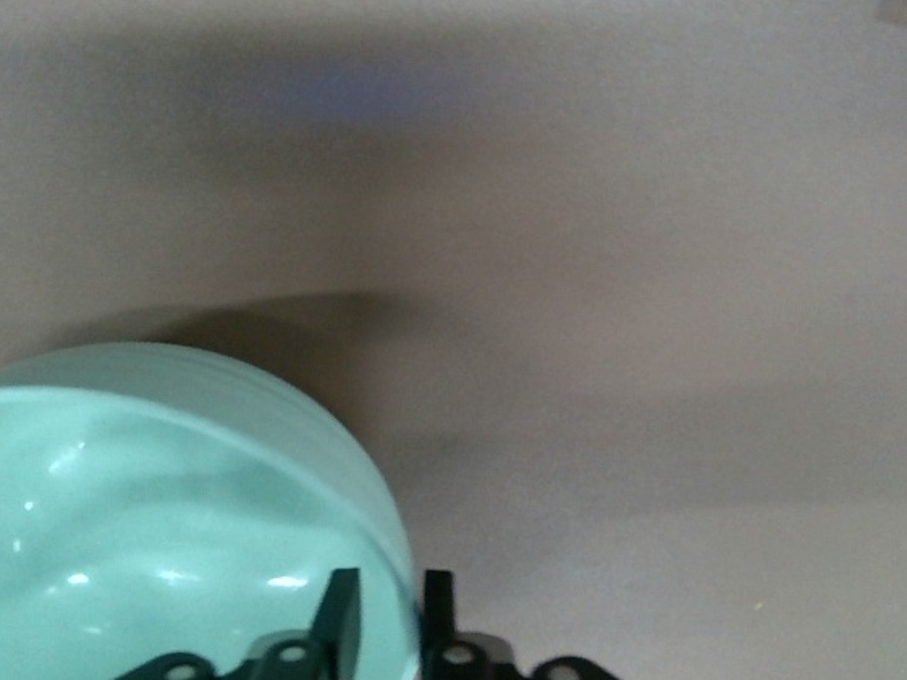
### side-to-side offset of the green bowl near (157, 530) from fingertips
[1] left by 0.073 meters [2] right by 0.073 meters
[1]

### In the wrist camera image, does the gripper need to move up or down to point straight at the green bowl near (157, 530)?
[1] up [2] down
[1]

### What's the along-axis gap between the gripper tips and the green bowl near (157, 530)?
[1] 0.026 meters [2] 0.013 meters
[1]

